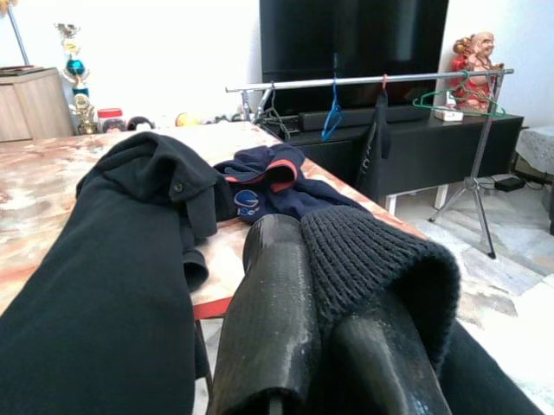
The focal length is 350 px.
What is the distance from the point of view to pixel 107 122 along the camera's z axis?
4.514 feet

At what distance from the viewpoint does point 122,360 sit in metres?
0.26

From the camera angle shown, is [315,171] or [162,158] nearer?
[162,158]

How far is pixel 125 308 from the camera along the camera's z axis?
27.7 cm

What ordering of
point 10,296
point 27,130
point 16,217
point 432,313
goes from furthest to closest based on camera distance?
1. point 27,130
2. point 16,217
3. point 10,296
4. point 432,313

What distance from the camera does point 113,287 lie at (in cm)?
28.8

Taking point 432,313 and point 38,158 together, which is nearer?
point 432,313

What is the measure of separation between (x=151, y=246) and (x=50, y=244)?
0.614ft

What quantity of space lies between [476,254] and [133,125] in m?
1.65

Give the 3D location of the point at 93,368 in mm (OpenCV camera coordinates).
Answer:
(-136, 117, 252)

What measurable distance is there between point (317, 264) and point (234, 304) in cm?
1.7

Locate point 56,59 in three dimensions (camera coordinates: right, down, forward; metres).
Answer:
(-0.880, -0.585, 1.370)

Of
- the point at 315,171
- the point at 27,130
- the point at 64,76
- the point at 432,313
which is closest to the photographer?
the point at 432,313

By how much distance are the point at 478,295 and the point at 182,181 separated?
1389 millimetres

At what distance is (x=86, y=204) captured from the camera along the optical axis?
1.264 ft

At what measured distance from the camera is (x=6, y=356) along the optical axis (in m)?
0.26

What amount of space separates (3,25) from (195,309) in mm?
1506

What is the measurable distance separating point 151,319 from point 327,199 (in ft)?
0.90

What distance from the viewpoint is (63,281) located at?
11.63 inches

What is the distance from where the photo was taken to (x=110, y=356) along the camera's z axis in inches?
10.17

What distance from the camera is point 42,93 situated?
1.12 metres

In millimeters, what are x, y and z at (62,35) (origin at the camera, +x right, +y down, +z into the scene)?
(-833, -661, 1332)

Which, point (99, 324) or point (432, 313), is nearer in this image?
point (432, 313)
